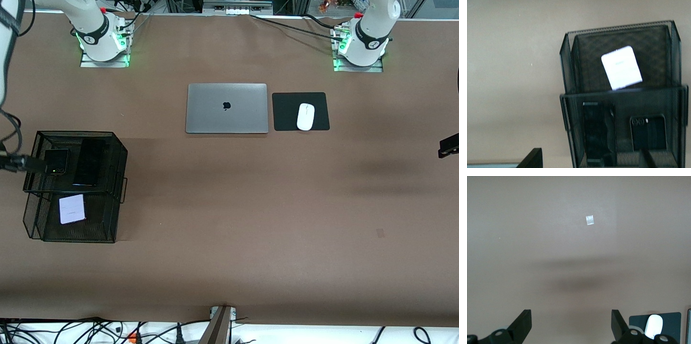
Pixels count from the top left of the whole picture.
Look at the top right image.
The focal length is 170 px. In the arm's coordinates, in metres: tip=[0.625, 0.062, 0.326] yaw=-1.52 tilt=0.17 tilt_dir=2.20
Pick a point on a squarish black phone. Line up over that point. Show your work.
Squarish black phone: at (648, 133)
Where the gripper would land: (614, 90)
Error right in the image ≈ 0.082 m
Error up in the image ≈ -0.063 m
Image right, in the arm's axes = (cos(yaw), sin(yaw)) = (cos(-1.52), sin(-1.52)) = (0.051, -0.999)
Image up, in the arm's axes = (-sin(yaw), cos(yaw)) = (0.999, 0.051)
Move = error right × image right + error up × image up = 0.082 × (0.051, -0.999) + (-0.063) × (0.999, 0.051) = (-0.059, -0.085) m
New position = tip + move = (0.625, 0.062) + (-0.059, -0.085) = (0.566, -0.023) m
Length of the move = √((-0.059)² + (-0.085)²) = 0.103 m
Already lined up (within 0.02 m)? 0.103 ≥ 0.02, so no
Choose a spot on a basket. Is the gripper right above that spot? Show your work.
Basket: at (619, 92)
Where the gripper would land: (614, 90)
Error right in the image ≈ 0.020 m
Error up in the image ≈ 0.025 m
Image right, in the arm's axes = (cos(yaw), sin(yaw)) = (cos(-1.52), sin(-1.52)) = (0.051, -0.999)
Image up, in the arm's axes = (-sin(yaw), cos(yaw)) = (0.999, 0.051)
Move = error right × image right + error up × image up = 0.020 × (0.051, -0.999) + 0.025 × (0.999, 0.051) = (0.026, -0.019) m
New position = tip + move = (0.625, 0.062) + (0.026, -0.019) = (0.651, 0.043) m
Length of the move = √(0.026² + (-0.019)²) = 0.032 m
Lined up (within 0.02 m)? 0.032 ≥ 0.02, so no
